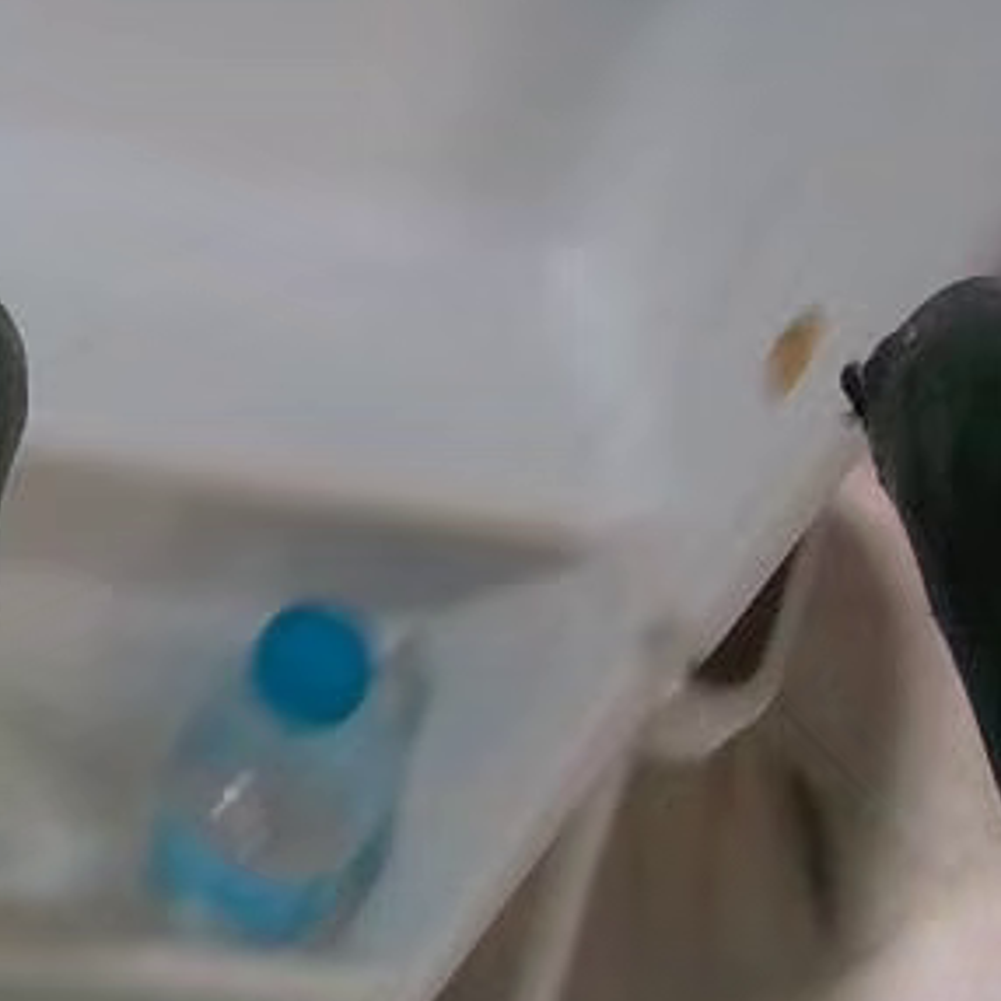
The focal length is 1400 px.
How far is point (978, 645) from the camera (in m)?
0.086
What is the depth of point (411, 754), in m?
0.327
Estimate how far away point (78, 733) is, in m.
0.393
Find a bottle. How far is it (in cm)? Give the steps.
Location: (278, 803)
Edge pixels: (174, 751), (397, 795)
Span in the image = sqrt((397 - 174)^2 + (795 - 751)^2) = 227 px
Physical span: about 5.5 cm
Depth = focal length * physical span / span in the image = 1400 * 5.5 / 227 = 33.9 cm
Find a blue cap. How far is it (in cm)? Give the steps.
Location: (316, 656)
Edge pixels: (313, 603), (313, 726)
Span in the image = 726 - 603 = 123 px
Physical span: about 2.7 cm
Depth = focal length * physical span / span in the image = 1400 * 2.7 / 123 = 30.7 cm
